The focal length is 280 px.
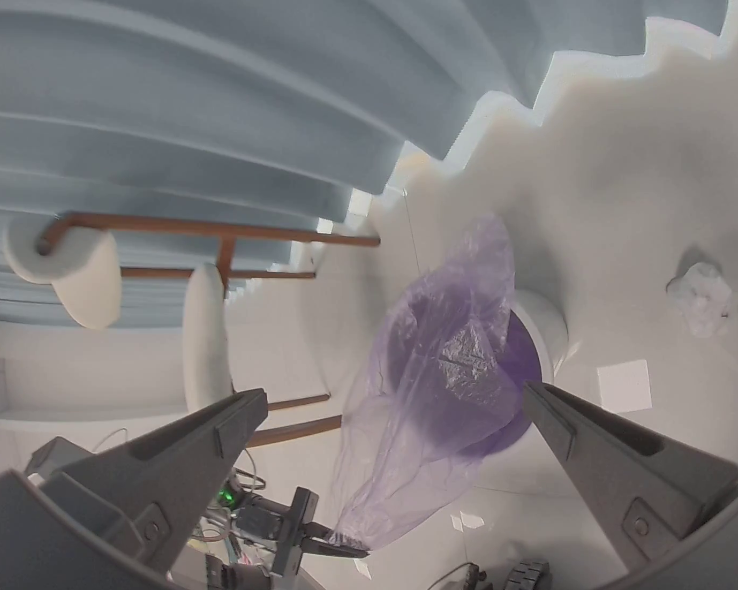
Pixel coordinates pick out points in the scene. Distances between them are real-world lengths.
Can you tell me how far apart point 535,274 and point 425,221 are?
0.28 meters

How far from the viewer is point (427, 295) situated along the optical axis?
326 millimetres

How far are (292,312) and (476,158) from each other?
87.0 cm

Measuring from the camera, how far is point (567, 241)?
38.9 centimetres

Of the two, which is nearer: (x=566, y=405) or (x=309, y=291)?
(x=566, y=405)

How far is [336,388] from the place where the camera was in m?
0.88

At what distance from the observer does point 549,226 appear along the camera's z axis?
41.0 cm

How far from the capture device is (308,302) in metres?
1.00

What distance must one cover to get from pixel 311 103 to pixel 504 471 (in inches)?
30.92

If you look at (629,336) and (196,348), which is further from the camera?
(196,348)

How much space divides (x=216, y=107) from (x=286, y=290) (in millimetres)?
835

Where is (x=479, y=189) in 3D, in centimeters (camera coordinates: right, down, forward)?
(22.1, -20.9, 50.4)

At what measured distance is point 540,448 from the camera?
41.8 cm

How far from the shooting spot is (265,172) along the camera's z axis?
0.58 m

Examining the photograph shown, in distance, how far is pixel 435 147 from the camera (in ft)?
1.63

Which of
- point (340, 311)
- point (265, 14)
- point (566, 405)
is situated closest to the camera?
point (566, 405)

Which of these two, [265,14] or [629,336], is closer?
[265,14]

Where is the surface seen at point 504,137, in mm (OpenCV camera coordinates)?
(264, -305, 452)

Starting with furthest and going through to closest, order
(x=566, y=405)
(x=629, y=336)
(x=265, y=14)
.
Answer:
(x=629, y=336) > (x=265, y=14) > (x=566, y=405)

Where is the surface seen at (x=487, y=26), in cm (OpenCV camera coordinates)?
(14.1, -33.2, 23.0)

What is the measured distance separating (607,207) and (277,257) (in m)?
1.00

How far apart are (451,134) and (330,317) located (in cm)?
64.0

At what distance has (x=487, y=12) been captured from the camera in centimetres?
21.3
